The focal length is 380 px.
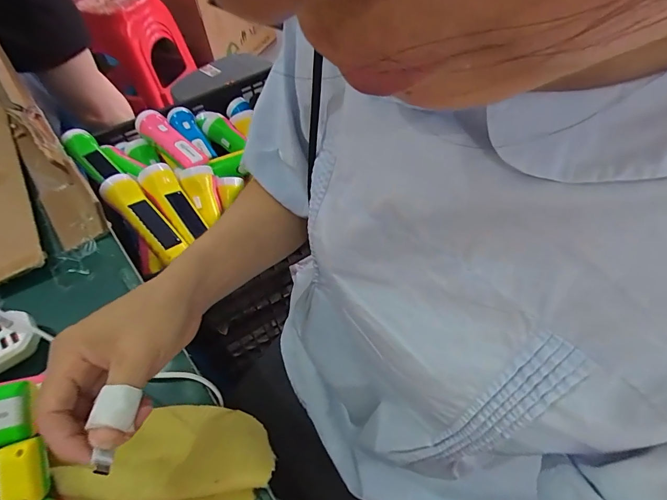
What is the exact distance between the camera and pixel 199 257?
0.977ft

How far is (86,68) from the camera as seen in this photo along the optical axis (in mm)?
1015

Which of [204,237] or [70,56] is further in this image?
[70,56]

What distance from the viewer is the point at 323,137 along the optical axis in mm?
260

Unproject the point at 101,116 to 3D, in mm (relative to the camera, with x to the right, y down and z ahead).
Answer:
(-676, -389, 1094)

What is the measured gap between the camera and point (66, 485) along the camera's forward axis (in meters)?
0.272

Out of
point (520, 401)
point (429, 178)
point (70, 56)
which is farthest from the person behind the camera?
point (70, 56)

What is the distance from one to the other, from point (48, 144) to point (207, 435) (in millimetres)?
439

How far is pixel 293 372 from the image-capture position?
1.491 ft

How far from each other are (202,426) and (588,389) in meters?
0.278

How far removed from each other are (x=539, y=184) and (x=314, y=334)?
0.301m

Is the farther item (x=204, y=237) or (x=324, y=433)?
(x=324, y=433)

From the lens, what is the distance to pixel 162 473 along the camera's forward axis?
273 mm

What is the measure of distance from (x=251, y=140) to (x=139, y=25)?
1559mm

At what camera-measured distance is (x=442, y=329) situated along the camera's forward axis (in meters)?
0.218

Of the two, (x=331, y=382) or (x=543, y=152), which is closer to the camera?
(x=543, y=152)

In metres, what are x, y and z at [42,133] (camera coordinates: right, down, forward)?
(-0.392, -0.157, 0.506)

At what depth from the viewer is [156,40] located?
1.596 meters

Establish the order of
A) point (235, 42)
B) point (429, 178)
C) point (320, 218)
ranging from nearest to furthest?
point (429, 178)
point (320, 218)
point (235, 42)

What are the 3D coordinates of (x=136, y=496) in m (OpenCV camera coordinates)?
(-0.136, 0.170, 0.259)

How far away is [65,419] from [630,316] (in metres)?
0.280

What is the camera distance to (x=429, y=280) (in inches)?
8.31

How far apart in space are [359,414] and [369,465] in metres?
0.049
